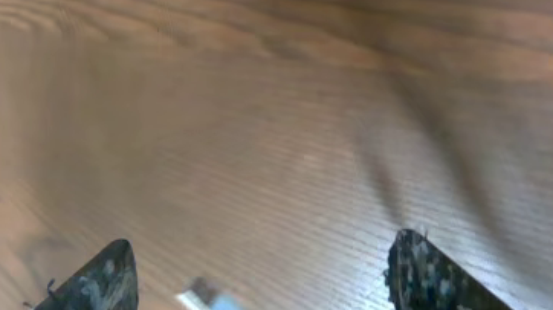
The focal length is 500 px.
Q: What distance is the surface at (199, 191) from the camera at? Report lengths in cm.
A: The surface at (199, 191) sits about 33.1 centimeters away.
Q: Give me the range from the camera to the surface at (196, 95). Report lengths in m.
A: 0.332 meters, roughly.
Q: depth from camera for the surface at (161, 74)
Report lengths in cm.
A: That's 35.4 centimeters.
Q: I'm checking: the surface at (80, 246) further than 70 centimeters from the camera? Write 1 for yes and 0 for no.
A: 0
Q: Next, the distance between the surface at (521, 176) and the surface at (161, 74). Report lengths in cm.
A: Just about 24.2 centimeters.
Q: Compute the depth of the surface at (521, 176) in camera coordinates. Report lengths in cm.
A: Maybe 21.5 centimeters.
